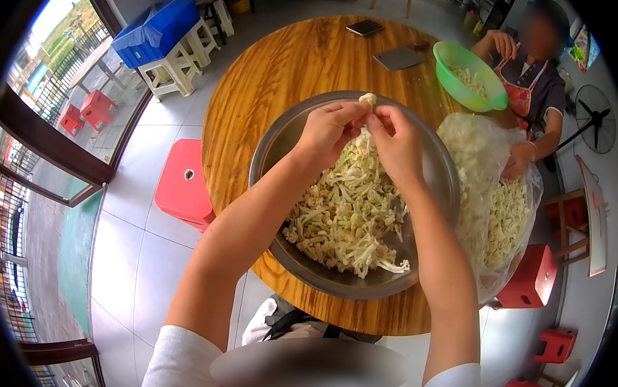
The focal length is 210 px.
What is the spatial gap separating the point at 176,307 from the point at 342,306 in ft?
0.940

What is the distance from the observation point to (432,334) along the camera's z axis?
223 millimetres

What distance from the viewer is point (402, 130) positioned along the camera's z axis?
0.249 m

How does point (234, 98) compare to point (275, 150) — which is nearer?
point (275, 150)

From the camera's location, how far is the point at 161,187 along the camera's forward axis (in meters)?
1.165

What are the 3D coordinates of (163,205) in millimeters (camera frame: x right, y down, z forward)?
(-912, 66, 1109)

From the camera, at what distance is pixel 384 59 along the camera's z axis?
1.821ft

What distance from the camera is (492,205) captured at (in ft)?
1.201

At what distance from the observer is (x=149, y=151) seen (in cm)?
123.8

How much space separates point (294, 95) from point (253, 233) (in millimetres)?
388

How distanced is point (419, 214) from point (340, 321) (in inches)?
9.78

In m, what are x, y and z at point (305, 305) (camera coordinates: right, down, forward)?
(-0.007, 0.206, 0.359)

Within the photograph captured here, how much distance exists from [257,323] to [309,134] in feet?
1.493

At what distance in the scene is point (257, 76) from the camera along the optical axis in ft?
1.729

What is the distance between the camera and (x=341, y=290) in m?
0.271

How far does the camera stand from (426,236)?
0.805 ft

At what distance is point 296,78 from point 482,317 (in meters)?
1.736

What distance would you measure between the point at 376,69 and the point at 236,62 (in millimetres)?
429

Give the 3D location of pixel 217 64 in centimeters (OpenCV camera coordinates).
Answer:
(-83.8, -118.6, 157.3)
